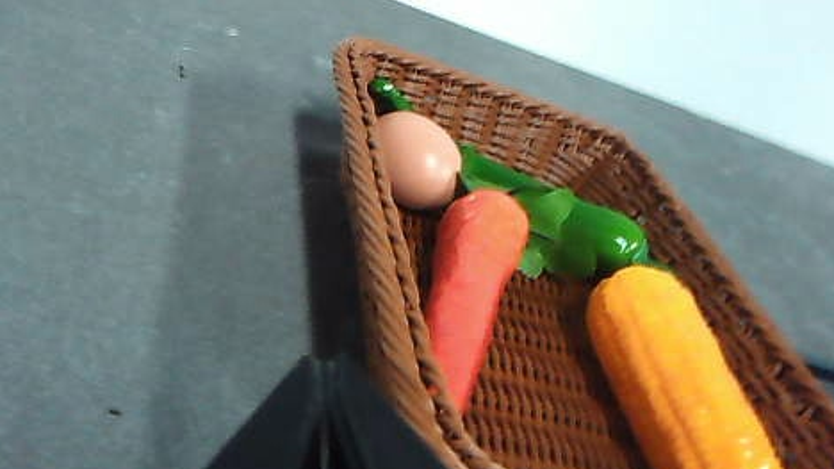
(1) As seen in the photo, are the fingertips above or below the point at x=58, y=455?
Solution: Above
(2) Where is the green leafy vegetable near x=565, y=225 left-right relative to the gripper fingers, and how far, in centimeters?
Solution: Right 12.0 cm
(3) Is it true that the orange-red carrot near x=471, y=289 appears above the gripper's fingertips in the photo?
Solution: Yes
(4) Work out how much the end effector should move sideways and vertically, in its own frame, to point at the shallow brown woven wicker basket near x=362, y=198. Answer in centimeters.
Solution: Right 1.3 cm / down 4.4 cm
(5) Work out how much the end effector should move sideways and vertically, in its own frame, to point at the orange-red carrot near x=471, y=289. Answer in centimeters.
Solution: Right 5.8 cm / down 8.4 cm
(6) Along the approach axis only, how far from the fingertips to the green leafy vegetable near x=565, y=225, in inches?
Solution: About 10.7 in
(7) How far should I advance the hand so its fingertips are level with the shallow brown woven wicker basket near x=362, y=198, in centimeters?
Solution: About 18.5 cm
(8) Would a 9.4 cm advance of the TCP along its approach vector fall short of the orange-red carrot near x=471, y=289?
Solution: Yes
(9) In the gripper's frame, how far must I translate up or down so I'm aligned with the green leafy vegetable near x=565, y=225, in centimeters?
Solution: Down 9.3 cm
